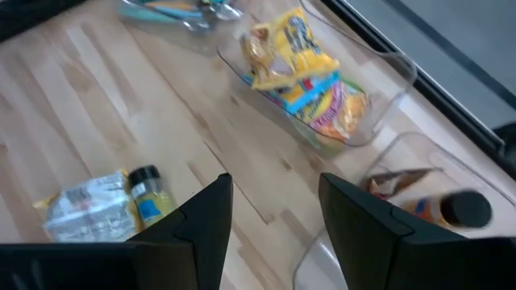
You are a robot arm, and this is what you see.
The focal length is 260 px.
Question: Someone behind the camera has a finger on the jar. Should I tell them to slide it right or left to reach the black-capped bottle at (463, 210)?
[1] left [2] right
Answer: [2]

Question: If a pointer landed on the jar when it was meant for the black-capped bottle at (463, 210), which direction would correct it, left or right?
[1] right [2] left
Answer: [1]

